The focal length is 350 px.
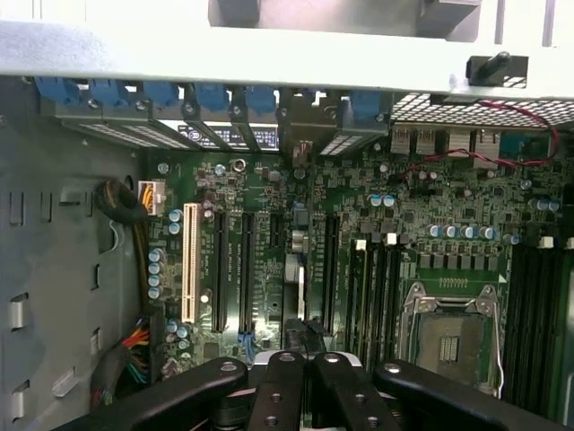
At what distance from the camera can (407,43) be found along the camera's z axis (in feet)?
0.358

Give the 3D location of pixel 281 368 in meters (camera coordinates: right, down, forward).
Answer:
(-0.001, 0.043, 0.101)

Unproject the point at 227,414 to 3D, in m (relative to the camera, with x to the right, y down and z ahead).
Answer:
(-0.016, 0.052, 0.093)

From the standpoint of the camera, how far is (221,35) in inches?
4.23

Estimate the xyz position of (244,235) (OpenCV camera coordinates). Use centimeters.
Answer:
(-3.1, 1.2, 26.1)

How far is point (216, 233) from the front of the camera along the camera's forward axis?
0.849 feet

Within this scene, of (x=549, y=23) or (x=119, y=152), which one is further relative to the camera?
(x=549, y=23)

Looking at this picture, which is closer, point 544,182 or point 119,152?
point 119,152

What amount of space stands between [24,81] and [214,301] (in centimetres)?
17.6

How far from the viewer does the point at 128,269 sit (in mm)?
246

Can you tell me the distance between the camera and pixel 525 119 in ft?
0.674

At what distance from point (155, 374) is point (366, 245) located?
178 mm

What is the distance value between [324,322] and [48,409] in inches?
6.85

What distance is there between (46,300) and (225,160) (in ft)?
0.470

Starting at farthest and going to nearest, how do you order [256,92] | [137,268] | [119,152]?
[137,268]
[119,152]
[256,92]

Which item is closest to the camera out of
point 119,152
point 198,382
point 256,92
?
point 198,382

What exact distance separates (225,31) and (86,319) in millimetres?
172

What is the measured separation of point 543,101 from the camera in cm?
11.3

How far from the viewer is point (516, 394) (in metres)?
0.272

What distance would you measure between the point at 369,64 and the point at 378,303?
0.650 feet

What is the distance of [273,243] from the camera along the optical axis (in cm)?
26.1

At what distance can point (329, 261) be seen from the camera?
263 millimetres

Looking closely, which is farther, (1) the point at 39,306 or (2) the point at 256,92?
(1) the point at 39,306
